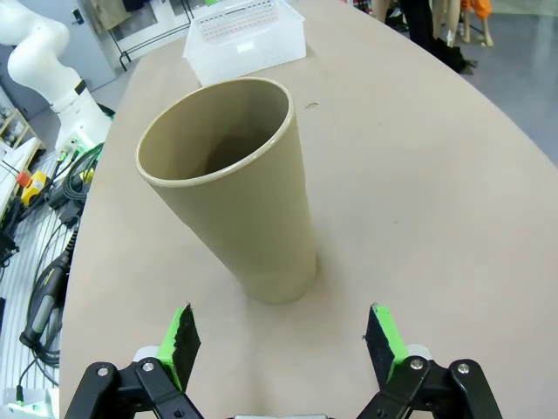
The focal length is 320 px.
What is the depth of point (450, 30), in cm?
164.6
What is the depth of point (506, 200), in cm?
25.7
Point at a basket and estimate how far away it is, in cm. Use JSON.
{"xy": [241, 38], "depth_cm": 45.4}
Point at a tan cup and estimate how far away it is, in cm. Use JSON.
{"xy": [220, 156], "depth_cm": 21.2}
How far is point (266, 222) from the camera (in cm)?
16.1
